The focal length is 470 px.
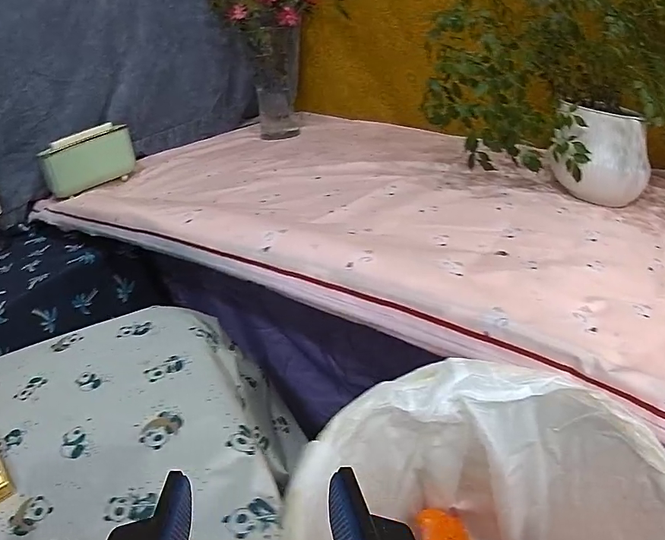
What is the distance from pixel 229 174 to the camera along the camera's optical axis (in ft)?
2.682

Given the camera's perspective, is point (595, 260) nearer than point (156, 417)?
No

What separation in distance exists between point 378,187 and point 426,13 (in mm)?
510

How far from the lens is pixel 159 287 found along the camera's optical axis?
0.850 metres

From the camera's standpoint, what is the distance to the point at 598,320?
0.341 m

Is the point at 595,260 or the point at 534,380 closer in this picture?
the point at 534,380

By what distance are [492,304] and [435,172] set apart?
409 mm

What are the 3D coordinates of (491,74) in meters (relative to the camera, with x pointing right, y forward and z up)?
(0.215, 0.566, 0.267)

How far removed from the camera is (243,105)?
125.3 cm

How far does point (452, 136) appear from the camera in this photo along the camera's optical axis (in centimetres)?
100.0

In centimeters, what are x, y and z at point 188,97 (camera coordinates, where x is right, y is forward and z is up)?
(-34.9, 113.0, 46.2)

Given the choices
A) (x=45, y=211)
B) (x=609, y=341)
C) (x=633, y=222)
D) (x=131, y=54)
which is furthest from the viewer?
(x=131, y=54)

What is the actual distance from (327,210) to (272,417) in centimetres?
27.3

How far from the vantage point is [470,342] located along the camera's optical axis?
13.69 inches

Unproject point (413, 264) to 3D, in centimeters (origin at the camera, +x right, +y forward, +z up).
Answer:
(7.1, 41.4, 0.6)

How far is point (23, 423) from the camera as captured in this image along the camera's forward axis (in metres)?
0.316

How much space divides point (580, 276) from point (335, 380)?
42.3 cm

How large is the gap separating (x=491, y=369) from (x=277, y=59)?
969 millimetres

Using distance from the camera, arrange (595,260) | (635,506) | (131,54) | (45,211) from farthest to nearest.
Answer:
(131,54), (45,211), (595,260), (635,506)

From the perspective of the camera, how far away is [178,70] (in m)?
1.077

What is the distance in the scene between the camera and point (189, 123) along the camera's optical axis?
1.161m

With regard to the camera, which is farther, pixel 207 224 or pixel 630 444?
pixel 207 224

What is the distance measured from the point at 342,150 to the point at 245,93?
486 mm
